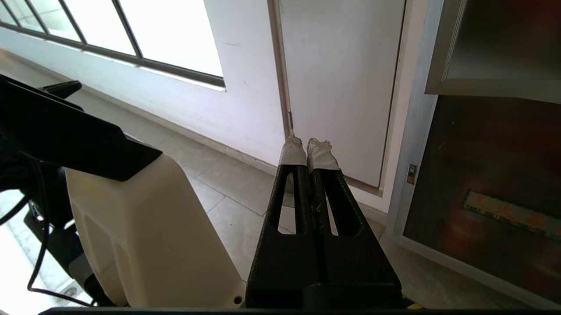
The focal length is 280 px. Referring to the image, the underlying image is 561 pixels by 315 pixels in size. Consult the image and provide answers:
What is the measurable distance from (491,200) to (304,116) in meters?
0.86

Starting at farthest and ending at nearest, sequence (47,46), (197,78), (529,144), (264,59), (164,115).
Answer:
(47,46), (164,115), (197,78), (264,59), (529,144)

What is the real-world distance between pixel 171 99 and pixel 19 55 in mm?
3935

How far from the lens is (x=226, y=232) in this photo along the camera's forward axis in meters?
1.58

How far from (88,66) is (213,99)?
6.320 ft

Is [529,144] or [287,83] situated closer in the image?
[529,144]

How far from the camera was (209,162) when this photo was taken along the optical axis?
6.683 ft

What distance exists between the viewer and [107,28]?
2.21m

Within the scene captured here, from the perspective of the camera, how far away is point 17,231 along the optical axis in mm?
1717

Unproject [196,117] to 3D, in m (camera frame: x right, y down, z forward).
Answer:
(-0.637, -0.289, 2.081)

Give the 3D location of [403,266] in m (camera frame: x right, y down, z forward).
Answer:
(0.546, 0.500, 1.283)

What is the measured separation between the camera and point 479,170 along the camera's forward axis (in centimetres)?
81.2

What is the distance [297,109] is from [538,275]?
110.8 centimetres

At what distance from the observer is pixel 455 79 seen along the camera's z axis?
527mm

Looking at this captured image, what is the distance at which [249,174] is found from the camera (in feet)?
6.18

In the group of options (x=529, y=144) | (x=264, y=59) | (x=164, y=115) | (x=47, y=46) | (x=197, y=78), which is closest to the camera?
(x=529, y=144)

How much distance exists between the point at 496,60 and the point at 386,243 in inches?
42.27

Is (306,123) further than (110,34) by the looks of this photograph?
No

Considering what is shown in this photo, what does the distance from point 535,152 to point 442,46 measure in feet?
1.45

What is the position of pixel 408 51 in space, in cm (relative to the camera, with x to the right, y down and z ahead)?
(41.1, -34.6, 93.2)

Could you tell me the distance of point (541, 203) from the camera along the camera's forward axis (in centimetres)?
75.9

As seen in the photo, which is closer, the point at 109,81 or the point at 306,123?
the point at 306,123

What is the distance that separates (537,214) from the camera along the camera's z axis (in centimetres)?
78.3
